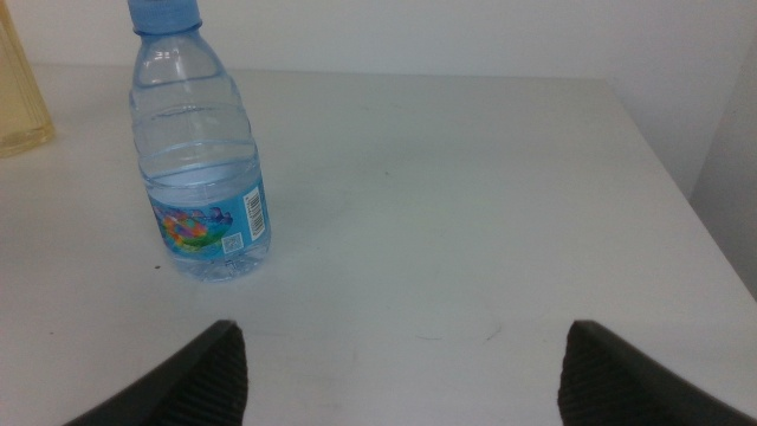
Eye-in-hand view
### For the blue cap, what's the left/right correction for the gripper?
left: 10.7 cm

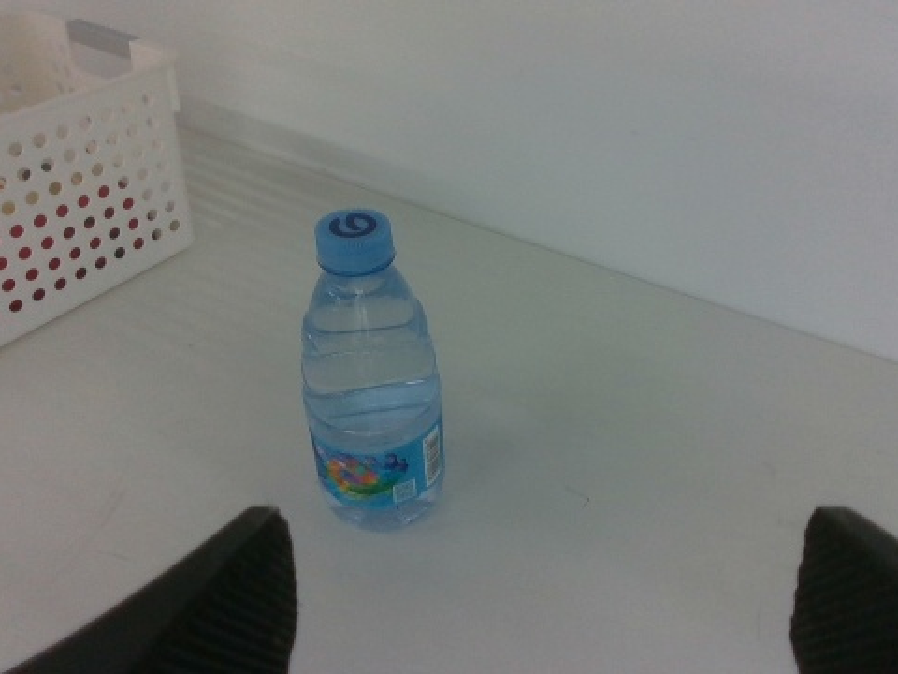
### For the blue cap, what's the left/right correction for the gripper?
left: 6.9 cm

